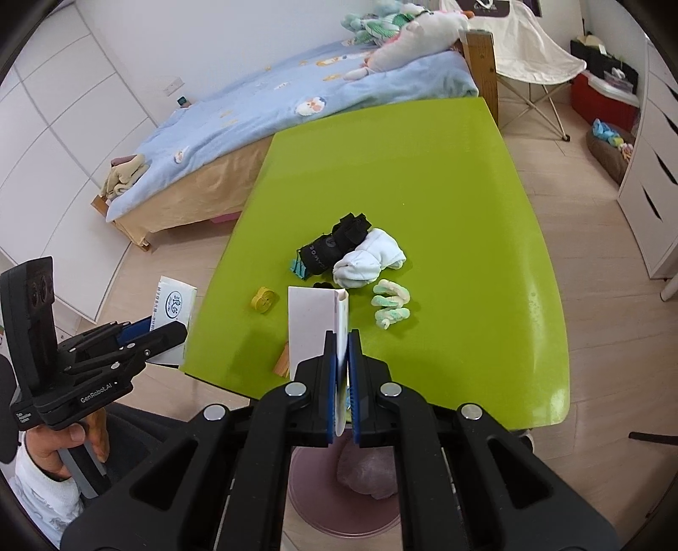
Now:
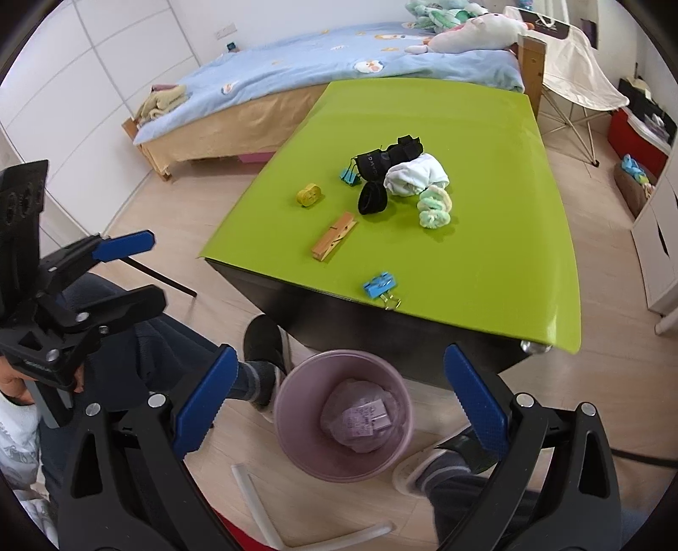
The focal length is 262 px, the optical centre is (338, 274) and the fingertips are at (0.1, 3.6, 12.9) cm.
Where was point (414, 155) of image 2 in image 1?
[360, 238]
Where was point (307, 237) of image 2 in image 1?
[269, 351]
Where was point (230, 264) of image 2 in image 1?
[207, 381]
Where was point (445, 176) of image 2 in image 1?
[400, 253]
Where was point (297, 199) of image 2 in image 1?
[252, 307]
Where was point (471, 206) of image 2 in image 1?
[435, 282]
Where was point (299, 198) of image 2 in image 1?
[253, 307]
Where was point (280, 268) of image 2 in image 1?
[251, 386]
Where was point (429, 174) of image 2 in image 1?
[380, 260]
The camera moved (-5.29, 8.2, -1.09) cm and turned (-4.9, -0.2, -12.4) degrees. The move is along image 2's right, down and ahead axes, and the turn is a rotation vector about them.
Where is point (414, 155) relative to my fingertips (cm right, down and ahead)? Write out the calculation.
Same point in image 1: (360, 238)
Lens distortion: too large to triangulate
Depth ≈ 26.3 cm
Right of the camera ≈ 8.5 cm
Down from the camera ≈ -13.3 cm
Offset = (right, down, depth) - fingertips = (8.5, -13.3, 26.3) - (0.1, 3.6, 12.9) = (8.4, -16.9, 13.4) cm
Between the fingers? no
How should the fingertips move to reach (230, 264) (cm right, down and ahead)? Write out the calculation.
Same point in image 1: (207, 381)
Lens distortion: too large to triangulate
Depth ≈ 29.3 cm
Right of the camera ≈ -12.9 cm
Down from the camera ≈ -1.2 cm
Offset = (right, down, depth) - fingertips = (-12.9, -1.2, 29.3) - (0.1, 3.6, 12.9) = (-13.0, -4.8, 16.4) cm
Between the fingers? no
